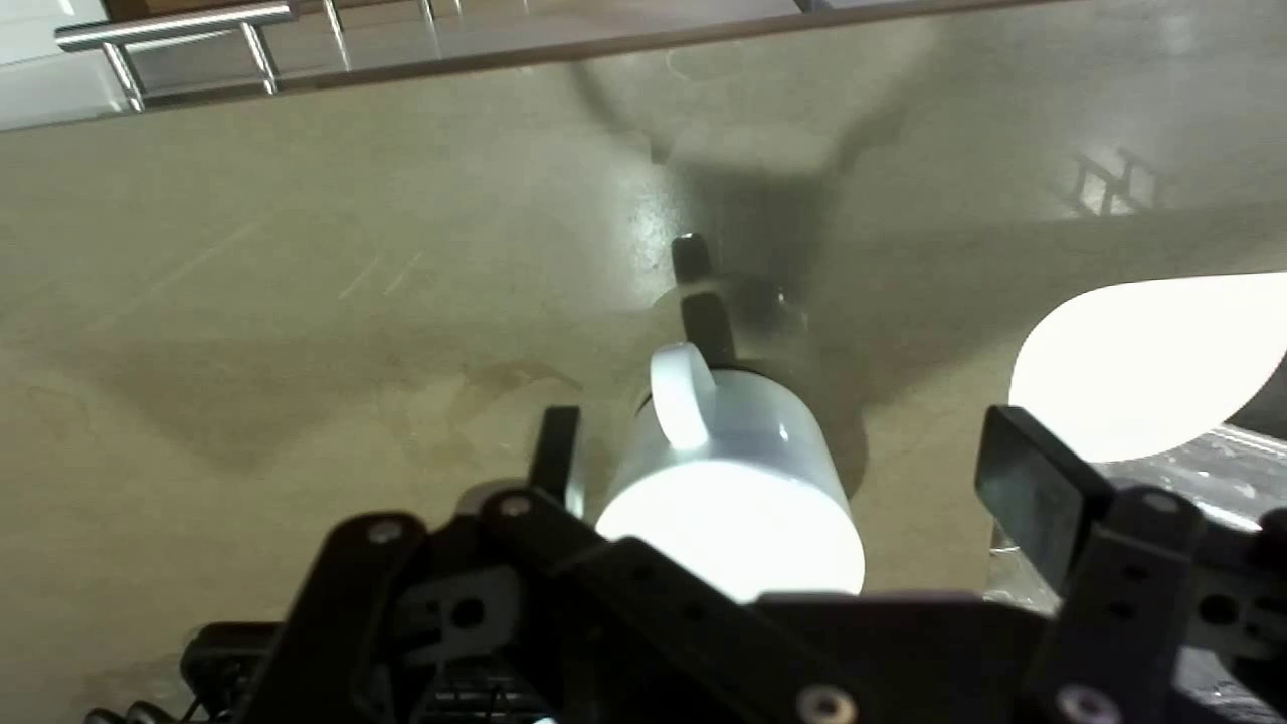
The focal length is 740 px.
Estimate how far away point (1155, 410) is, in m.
0.281
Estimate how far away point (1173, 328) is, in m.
0.263
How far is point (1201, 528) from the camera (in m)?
0.110
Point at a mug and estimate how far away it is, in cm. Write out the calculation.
Location: (726, 491)
Opposite edges: (632, 435), (858, 537)
Size in the image = sqrt((858 - 632)^2 + (537 - 435)^2) = 248 px
True size: about 8.2 cm
Depth = focal length * true size / size in the image = 740 * 8.2 / 248 = 24.5 cm
